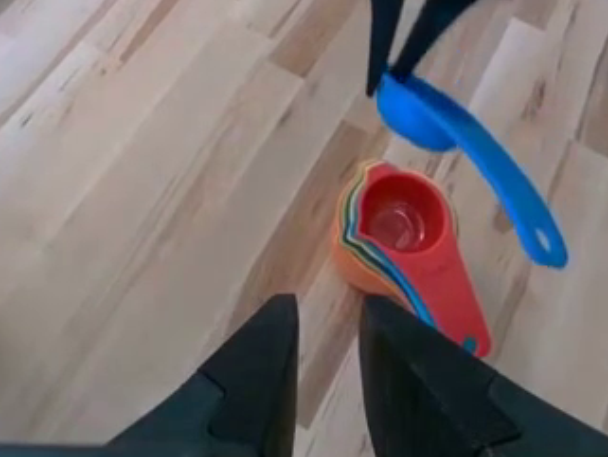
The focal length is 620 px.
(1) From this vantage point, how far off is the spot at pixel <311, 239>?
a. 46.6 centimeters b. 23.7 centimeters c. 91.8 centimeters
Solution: a.
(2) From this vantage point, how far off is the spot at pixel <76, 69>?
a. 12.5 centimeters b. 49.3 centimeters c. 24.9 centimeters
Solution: b.
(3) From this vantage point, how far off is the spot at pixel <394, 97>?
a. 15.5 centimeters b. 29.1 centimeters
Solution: b.
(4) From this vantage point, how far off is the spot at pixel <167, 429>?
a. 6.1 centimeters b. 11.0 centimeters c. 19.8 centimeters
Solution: a.
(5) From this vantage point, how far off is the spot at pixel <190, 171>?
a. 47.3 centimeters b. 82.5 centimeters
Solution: a.
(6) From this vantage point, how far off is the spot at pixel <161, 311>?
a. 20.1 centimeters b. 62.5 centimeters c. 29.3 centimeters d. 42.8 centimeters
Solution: d.
